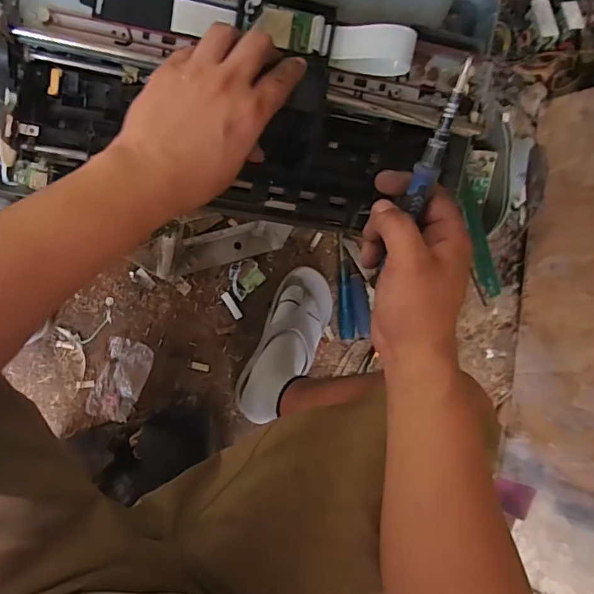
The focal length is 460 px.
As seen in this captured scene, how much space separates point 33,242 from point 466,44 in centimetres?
39.8

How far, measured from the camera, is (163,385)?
0.779 meters

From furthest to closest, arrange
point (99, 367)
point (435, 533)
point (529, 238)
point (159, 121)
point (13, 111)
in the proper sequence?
point (529, 238) > point (99, 367) > point (13, 111) > point (435, 533) > point (159, 121)

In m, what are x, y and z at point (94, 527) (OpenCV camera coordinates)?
(-0.168, 0.191, 0.358)

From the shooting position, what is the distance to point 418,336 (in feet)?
0.981

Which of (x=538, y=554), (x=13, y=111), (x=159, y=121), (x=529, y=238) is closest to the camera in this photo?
(x=159, y=121)

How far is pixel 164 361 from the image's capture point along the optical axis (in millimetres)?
782

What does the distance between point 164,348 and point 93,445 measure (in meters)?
0.198

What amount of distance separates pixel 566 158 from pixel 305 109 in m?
0.772

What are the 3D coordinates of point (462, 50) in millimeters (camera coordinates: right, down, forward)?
(137, -209, 421)

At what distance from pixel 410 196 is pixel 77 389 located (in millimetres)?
656

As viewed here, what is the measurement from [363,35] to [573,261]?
705 mm

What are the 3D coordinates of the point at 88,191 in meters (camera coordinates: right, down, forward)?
(-0.120, -0.060, 0.252)

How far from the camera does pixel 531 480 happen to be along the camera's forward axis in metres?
0.909

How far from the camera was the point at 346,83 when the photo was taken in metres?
0.405

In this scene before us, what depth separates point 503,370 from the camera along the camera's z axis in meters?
0.944

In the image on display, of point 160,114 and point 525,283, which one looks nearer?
point 160,114

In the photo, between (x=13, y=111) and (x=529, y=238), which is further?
(x=529, y=238)

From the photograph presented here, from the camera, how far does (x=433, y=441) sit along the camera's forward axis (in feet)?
1.024

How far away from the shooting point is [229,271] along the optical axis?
0.816 m

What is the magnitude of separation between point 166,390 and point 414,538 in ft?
1.824

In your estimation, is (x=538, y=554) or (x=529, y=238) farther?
(x=529, y=238)

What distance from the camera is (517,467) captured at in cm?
92.7
